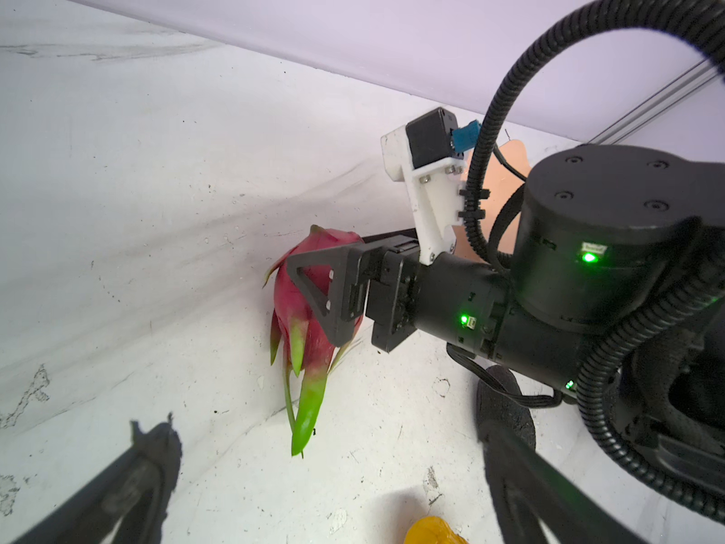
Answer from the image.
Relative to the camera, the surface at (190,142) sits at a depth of 13 in.
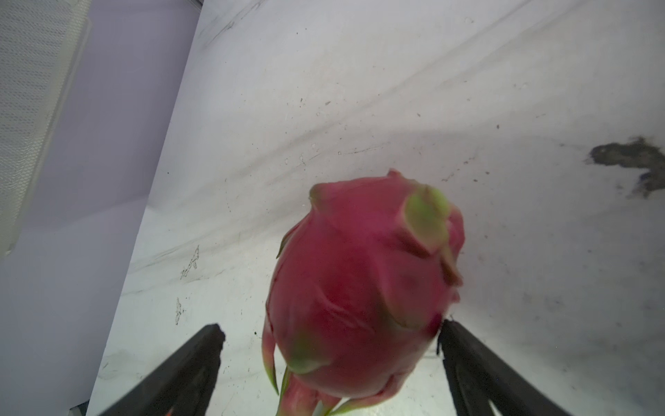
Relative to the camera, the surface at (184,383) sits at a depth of 3 in.
